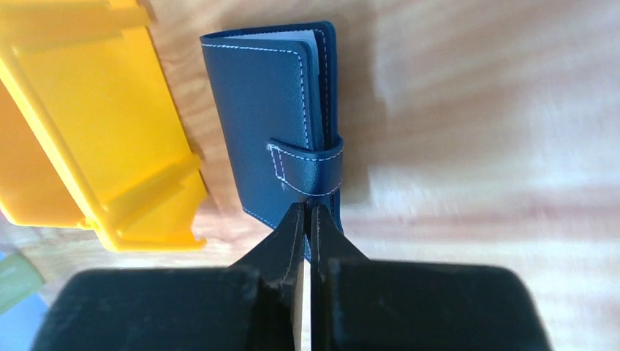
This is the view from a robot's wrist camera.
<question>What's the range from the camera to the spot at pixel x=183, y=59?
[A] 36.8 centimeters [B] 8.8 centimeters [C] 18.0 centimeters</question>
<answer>C</answer>
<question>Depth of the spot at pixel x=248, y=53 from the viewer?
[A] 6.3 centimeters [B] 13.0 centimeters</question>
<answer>B</answer>
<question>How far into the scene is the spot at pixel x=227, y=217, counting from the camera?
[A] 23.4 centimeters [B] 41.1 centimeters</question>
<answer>A</answer>
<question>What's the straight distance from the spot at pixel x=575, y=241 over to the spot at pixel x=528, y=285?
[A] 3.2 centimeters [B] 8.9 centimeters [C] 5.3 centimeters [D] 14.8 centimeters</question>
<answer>A</answer>
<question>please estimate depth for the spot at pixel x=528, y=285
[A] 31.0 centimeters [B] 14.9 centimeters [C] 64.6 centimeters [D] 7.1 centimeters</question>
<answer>B</answer>
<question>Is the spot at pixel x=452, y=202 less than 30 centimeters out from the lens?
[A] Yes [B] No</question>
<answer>A</answer>
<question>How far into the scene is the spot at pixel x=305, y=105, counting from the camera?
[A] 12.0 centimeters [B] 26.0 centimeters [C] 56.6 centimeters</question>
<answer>A</answer>
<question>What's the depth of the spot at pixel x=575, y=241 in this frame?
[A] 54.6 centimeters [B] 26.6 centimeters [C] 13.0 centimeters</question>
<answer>C</answer>
